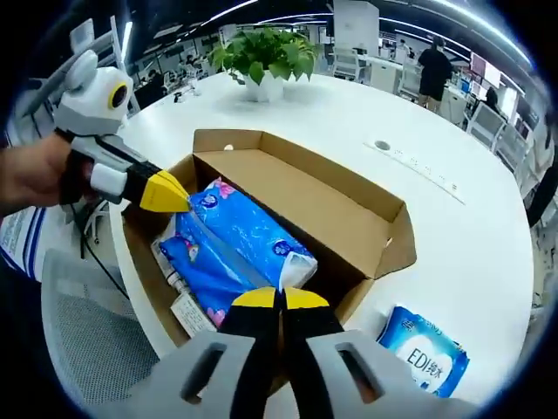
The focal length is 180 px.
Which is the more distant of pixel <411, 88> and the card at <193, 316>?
pixel <411, 88>

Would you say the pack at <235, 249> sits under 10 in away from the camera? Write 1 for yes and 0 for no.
1

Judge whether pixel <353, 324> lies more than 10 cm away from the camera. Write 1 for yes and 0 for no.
1

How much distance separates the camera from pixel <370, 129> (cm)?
43.2 cm

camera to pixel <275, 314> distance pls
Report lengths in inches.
3.0 in

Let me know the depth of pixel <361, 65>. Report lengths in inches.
84.8 in

